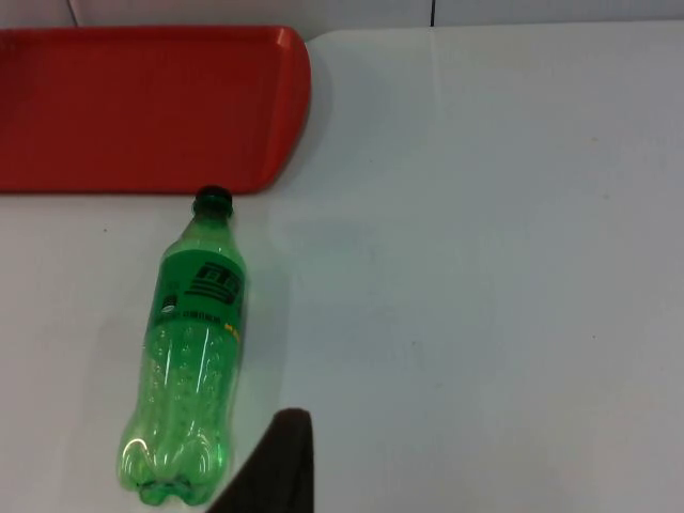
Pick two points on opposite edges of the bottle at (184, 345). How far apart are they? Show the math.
Physical size ≈ 6.0 cm
Edges: (145, 337), (238, 358)
Size in the image = √((238 − 145)² + (358 − 337)²) = 95 px
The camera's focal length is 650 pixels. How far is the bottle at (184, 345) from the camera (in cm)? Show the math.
Distance from the camera = focal length × physical size / size in the image = 650 × 6.0 / 95 = 41.1 cm
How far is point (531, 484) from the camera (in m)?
0.40
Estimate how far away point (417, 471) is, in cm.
40.8
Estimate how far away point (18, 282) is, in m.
0.52
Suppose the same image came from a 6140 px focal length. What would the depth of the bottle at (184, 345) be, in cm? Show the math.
Distance from the camera = focal length × physical size / size in the image = 6140 × 6.0 / 95 = 387.8 cm
